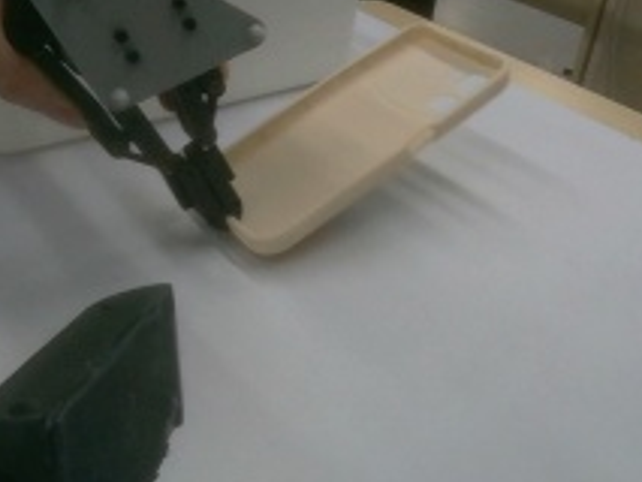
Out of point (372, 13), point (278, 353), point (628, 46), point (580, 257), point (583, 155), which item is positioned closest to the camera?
point (278, 353)

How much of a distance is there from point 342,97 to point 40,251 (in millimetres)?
182

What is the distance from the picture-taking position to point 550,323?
29.6 cm

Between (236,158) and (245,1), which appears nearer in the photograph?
(236,158)

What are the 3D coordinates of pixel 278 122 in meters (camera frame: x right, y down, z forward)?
(-0.023, -0.066, 0.374)

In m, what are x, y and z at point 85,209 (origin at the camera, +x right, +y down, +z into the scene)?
(-0.121, -0.016, 0.348)

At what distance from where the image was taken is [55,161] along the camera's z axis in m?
0.39

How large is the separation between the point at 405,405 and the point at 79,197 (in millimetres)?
210

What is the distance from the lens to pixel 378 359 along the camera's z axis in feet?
0.89

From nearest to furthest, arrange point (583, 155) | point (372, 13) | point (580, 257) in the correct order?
point (580, 257), point (583, 155), point (372, 13)

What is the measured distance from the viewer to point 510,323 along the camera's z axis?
294mm

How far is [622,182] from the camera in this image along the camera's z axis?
405mm

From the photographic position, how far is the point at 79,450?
6.6 centimetres

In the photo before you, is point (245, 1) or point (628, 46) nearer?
point (245, 1)

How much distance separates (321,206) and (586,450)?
162mm

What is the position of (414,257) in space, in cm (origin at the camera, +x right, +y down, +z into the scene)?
(4.8, 0.9, 33.1)

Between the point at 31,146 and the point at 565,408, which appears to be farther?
the point at 31,146

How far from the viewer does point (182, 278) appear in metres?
0.31

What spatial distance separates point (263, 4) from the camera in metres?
0.42

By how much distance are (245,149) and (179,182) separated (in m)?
0.06

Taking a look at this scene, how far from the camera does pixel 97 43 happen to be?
0.694 ft

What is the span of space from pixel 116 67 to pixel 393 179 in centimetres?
20.7

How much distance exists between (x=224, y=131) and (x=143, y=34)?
0.21 metres
